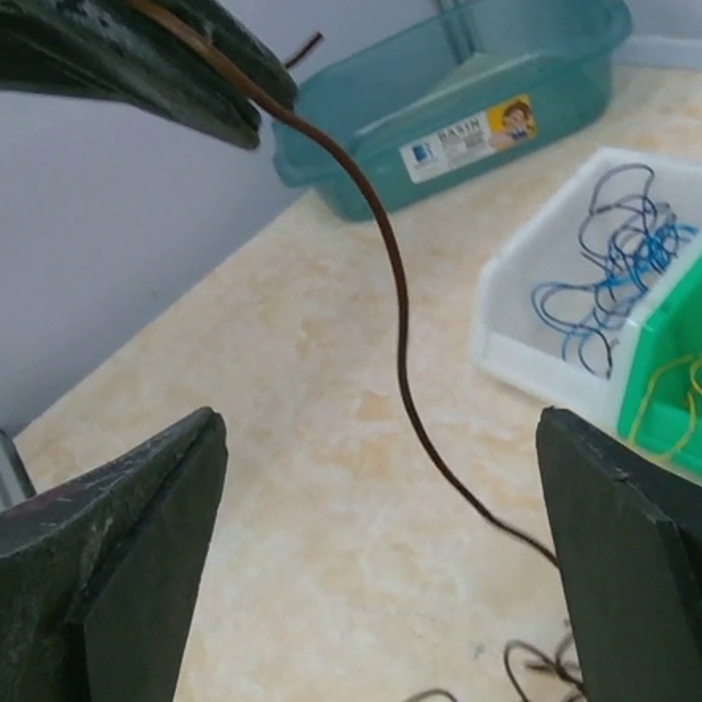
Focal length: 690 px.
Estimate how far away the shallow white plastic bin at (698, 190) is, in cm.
47.3
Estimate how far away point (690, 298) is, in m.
0.375
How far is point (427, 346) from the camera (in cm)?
54.2
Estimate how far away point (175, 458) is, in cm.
11.4
